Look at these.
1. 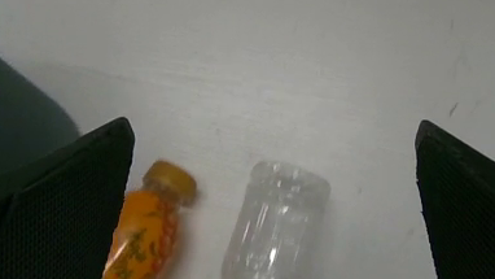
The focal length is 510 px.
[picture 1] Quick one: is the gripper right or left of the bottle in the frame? Right
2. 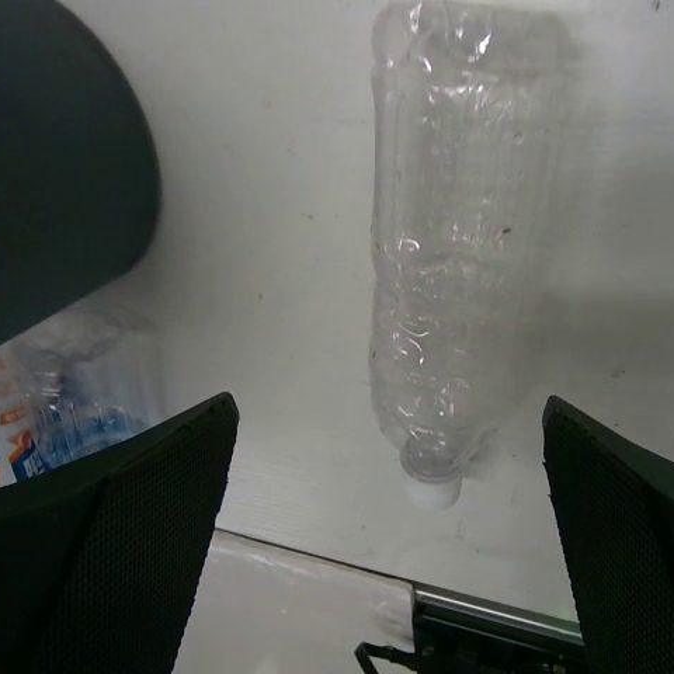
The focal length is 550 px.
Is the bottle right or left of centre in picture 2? Right
